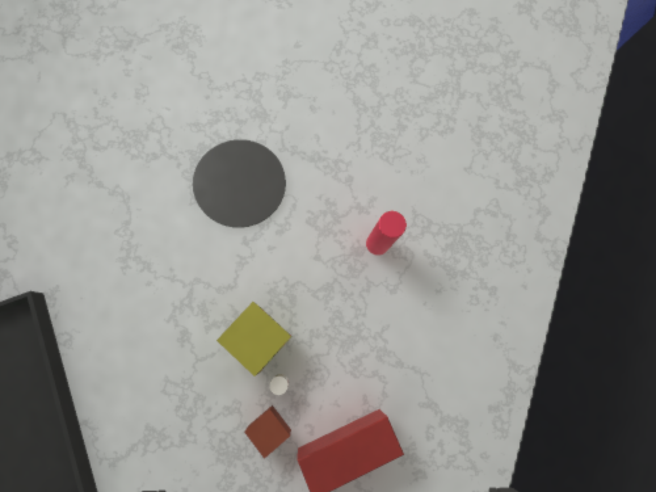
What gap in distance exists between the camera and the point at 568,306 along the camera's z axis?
0.902 meters

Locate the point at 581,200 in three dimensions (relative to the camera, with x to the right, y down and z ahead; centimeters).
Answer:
(60.3, -10.9, 100.8)

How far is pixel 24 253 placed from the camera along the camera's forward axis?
1.409ft

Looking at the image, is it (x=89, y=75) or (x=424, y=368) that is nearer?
(x=424, y=368)

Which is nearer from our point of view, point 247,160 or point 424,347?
point 424,347

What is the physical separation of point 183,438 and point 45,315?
17.9 centimetres

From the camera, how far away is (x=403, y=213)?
461 millimetres

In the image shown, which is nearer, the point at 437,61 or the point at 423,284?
the point at 423,284

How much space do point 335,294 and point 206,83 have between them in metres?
0.279

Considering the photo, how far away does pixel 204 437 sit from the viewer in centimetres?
40.2

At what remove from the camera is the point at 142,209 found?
44.6 cm

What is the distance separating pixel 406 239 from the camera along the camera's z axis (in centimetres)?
45.4

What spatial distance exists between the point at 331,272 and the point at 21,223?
32.2 centimetres

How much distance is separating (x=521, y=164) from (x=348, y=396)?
0.318 meters

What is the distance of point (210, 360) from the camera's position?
417mm

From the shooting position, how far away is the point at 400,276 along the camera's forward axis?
0.445 m

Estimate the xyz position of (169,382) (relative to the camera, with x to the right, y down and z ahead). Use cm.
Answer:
(-15.3, 13.2, 41.1)
